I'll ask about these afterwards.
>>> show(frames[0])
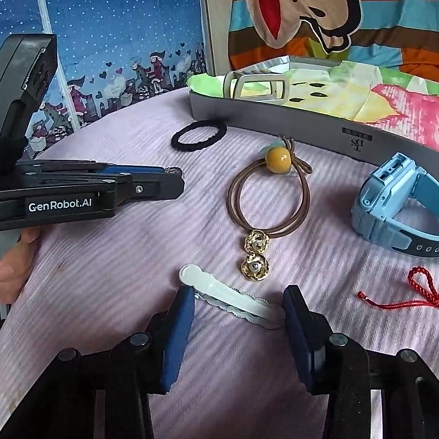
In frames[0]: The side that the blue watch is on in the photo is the right.
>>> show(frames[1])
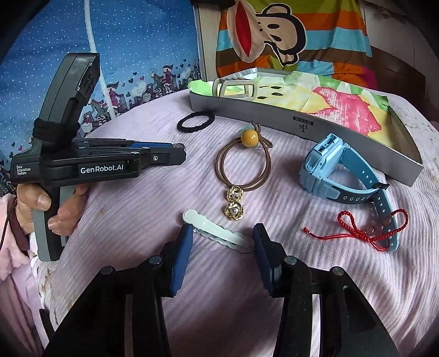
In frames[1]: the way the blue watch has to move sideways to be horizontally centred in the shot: left.
